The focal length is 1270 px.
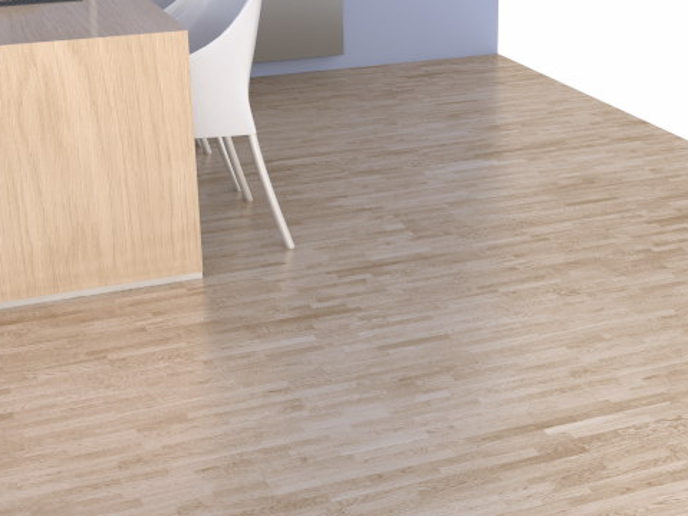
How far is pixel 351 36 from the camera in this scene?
239 inches

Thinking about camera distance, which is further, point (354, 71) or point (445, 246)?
point (354, 71)

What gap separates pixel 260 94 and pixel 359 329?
255 centimetres

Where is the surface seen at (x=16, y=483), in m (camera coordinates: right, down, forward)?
(-0.67, 0.46, 2.68)

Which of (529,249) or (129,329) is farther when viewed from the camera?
(529,249)

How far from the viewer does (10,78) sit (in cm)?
332

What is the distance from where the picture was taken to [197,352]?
323 centimetres

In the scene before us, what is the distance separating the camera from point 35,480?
2.69 meters

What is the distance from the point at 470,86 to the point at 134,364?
9.69ft

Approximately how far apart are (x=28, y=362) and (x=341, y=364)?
77cm

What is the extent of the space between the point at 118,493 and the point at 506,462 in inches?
31.5

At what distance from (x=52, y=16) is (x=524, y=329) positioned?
160 centimetres

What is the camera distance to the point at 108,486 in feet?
8.73

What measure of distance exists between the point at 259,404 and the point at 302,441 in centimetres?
21

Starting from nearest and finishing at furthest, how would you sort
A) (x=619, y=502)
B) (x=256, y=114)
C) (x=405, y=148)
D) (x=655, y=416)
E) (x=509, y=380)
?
(x=619, y=502)
(x=655, y=416)
(x=509, y=380)
(x=405, y=148)
(x=256, y=114)

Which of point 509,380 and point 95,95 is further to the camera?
point 95,95

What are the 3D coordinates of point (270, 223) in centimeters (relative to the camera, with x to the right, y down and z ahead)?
(-23, -11, 410)

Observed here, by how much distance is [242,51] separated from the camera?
3.67 meters

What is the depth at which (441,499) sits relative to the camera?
2.57 meters

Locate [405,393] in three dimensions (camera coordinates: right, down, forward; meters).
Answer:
(0.15, 0.31, 3.00)

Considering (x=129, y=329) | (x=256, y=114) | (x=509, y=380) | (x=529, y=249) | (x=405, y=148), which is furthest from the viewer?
(x=256, y=114)

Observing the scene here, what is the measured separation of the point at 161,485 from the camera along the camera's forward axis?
266 cm

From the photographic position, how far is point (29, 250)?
3.49 m
